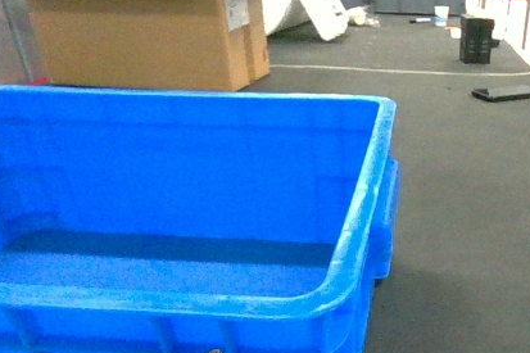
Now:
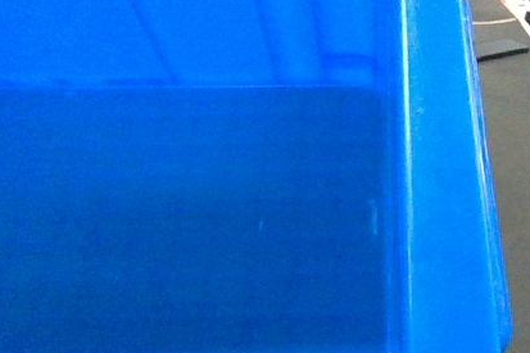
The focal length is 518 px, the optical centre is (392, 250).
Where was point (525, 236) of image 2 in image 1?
[514, 226]
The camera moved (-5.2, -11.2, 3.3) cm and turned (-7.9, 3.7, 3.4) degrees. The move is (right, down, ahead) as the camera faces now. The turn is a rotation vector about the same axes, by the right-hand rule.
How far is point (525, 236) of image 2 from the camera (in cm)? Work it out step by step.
In image 1: (514, 226)
Lens distortion: small
Without the rotation = (514, 226) rotated by (7.9, -3.7, -3.4) degrees = (477, 148)
Disparity in y = 148 - 236 = -88 px
Pixels from centre = 148 - 250 = -102 px
Depth = (focal length * move down - pixels from centre * move ahead) / disparity = (518 * (-11.2) - (-102) * 3.3) / (-88) = (-5801.6 - (-336.6)) / (-88) = -5465 / (-88) = 62.1 cm
